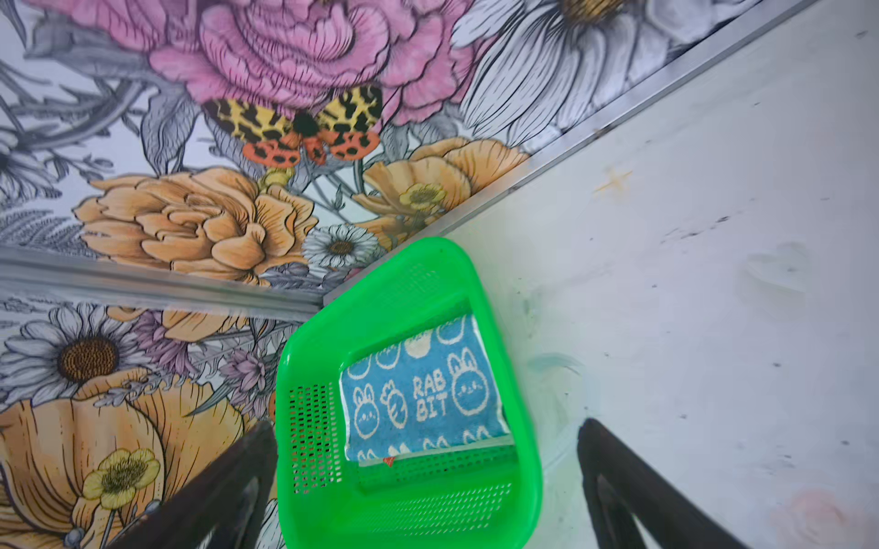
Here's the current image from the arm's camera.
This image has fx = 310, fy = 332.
1. The blue towel at <419, 393> is the goal: which vertical direction on screen gets the green basket at <462, 498> there?
up
2. Should the robot move its gripper left or right to get away from the green basket at <462, 498>?
left
